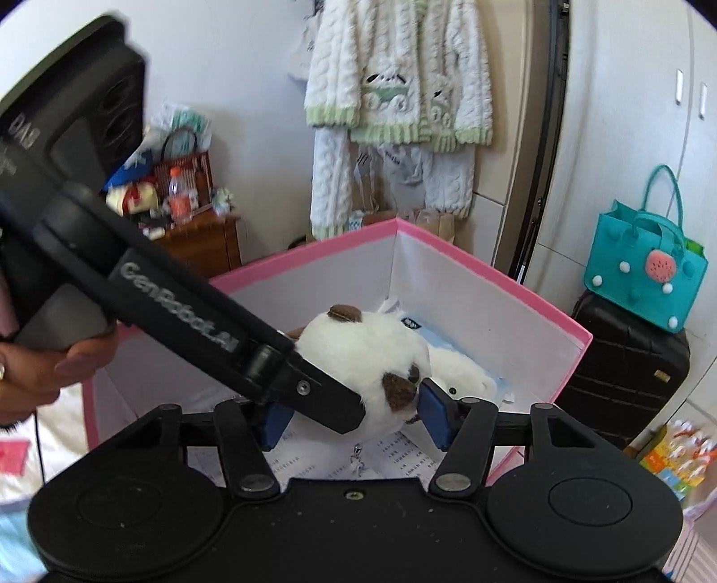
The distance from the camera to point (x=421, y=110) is 30in.
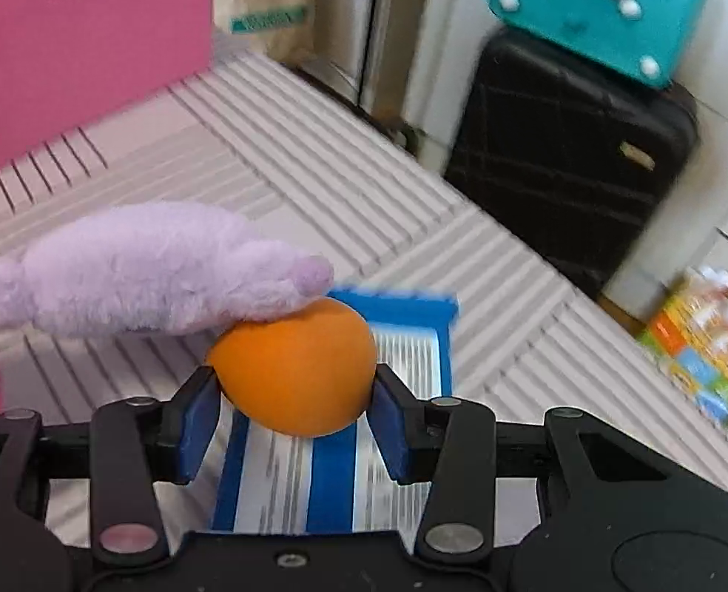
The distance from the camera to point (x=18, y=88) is 9in.
